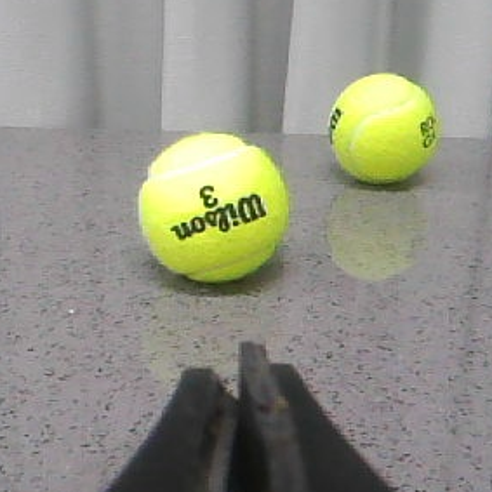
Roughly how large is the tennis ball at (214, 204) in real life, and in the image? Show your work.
Physical size ≈ 6.7 cm
Opposite edges: (185, 276), (241, 141)
Size in pixels = √((241 - 185)² + (276 - 141)²) = 146 px
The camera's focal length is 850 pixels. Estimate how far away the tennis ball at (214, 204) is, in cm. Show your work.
Distance = focal length · physical size / size in pixels = 850 · 6.7 / 146 = 39.0 cm
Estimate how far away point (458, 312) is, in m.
0.381
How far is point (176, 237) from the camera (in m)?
0.379
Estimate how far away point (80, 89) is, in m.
0.681
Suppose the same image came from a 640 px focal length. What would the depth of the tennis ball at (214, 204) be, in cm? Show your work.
Distance = focal length · physical size / size in pixels = 640 · 6.7 / 146 = 29.4 cm
